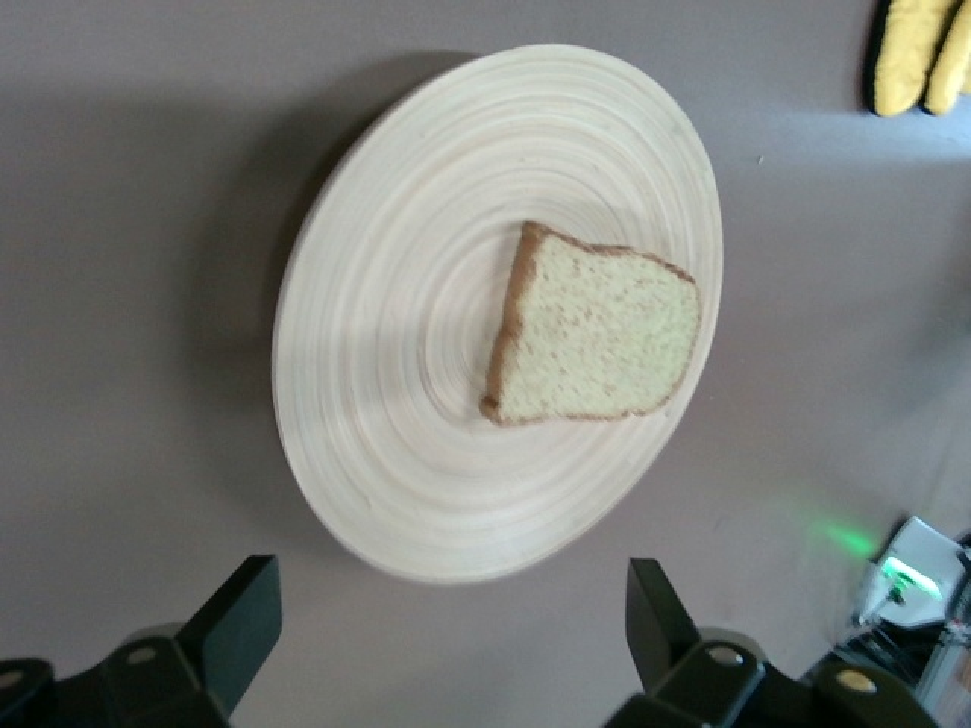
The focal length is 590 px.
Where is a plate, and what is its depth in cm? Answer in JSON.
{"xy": [554, 135], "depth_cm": 30.8}
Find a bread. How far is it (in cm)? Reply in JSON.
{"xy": [601, 319], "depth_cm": 36.2}
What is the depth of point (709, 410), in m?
0.544
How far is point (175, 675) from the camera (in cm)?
9.9
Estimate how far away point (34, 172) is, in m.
0.212
